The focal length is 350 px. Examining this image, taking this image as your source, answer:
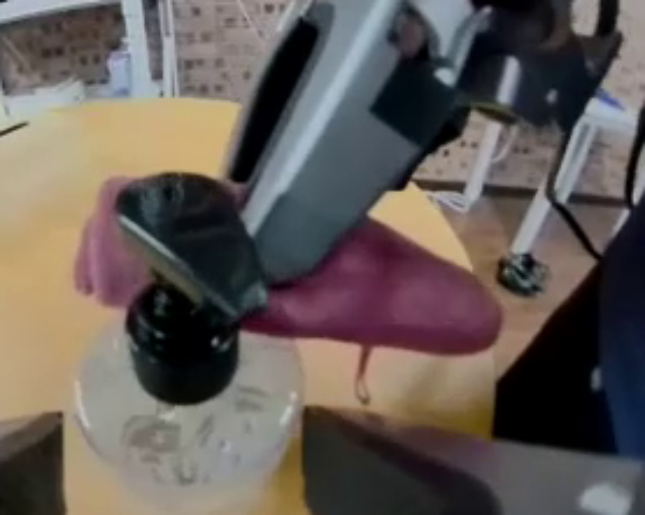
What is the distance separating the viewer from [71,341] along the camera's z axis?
19.8cm

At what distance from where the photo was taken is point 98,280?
0.098 meters

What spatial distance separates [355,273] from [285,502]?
0.127 meters

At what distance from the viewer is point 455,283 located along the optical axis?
0.152 m

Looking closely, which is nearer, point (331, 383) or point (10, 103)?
point (331, 383)

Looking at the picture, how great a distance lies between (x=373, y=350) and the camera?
0.256 m

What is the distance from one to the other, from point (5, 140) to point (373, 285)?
1.319 feet

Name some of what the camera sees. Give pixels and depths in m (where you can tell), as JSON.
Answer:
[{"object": "clear soap dispenser", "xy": [182, 439]}, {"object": "cloth", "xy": [401, 299], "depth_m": 0.140}]

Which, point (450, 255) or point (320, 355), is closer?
point (320, 355)

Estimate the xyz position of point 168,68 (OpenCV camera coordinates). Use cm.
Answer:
(-56.8, -78.3, 121.6)

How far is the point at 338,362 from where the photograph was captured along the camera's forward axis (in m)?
0.243

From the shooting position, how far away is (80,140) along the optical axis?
1.179 ft

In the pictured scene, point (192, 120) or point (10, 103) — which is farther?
point (10, 103)

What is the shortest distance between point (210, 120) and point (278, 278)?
0.548m

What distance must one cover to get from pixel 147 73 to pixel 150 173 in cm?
70.2

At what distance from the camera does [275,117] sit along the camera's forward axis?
0.134m

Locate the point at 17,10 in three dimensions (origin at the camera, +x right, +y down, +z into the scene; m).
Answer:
(-0.775, -0.724, 0.585)

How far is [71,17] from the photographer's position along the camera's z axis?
105.2 centimetres
